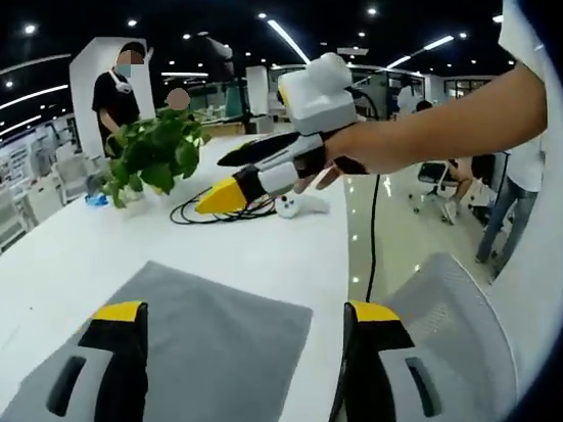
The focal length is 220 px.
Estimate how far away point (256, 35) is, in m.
3.787
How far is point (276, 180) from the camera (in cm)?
16.0
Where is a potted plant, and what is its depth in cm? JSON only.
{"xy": [157, 152], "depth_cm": 54.8}
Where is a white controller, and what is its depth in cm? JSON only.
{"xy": [292, 205], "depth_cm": 51.3}
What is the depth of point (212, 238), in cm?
47.4
